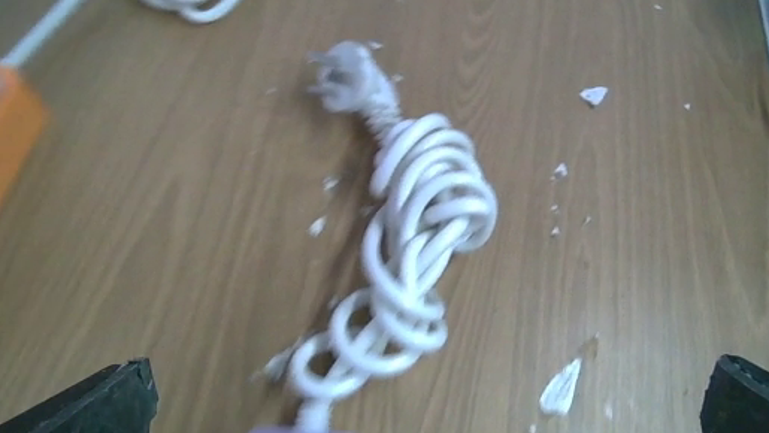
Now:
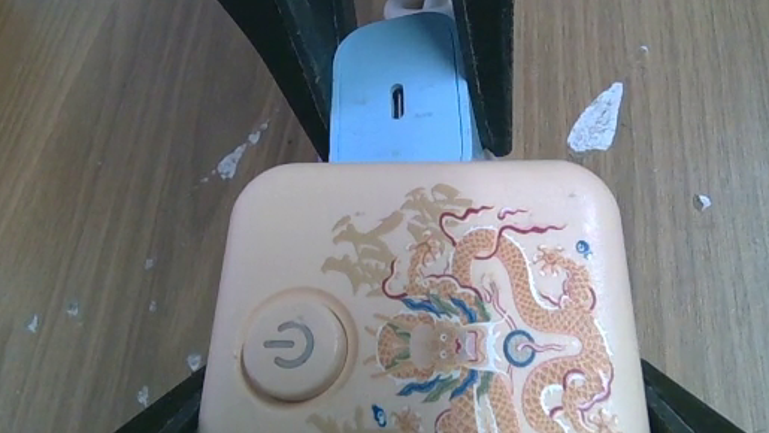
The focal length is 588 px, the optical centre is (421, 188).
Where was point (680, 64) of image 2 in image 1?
[619, 354]
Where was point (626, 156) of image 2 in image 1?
[578, 420]
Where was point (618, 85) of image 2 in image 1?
[578, 362]
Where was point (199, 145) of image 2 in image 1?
[252, 339]
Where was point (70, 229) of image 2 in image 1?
hidden
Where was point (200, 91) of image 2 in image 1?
[256, 287]
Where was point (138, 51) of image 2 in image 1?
[199, 230]
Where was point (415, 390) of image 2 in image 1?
out of view
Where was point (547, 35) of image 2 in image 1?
[534, 307]
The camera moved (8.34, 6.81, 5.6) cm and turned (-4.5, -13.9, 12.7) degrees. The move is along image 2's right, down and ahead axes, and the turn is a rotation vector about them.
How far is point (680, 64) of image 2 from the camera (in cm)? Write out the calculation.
Match in image 1: (619, 354)
Lens distortion: small
Corrected for the turn = (619, 354) rotated by (4.5, 13.9, -12.7) degrees = (821, 254)
Disparity in y = 254 - 64 = 190 px
Pixels from centre = 254 - 188 = 66 px
Depth = (focal length × move down - pixels from centre × move ahead) / disparity = (588 × 6.81 - 66 × 5.6) / 190 = (4004.28 - 369.6) / 190 = 3634.68 / 190 = 19.1 cm
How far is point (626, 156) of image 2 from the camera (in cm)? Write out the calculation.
Match in image 1: (578, 420)
Lens distortion: small
Corrected for the turn = (578, 420) rotated by (4.5, 13.9, -12.7) degrees = (786, 331)
Disparity in y = 331 - 156 = 175 px
Pixels from centre = 331 - 188 = 143 px
Depth = (focal length × move down - pixels from centre × move ahead) / disparity = (588 × 6.81 - 143 × 5.6) / 175 = (4004.28 - 800.8) / 175 = 3203.48 / 175 = 18.3 cm
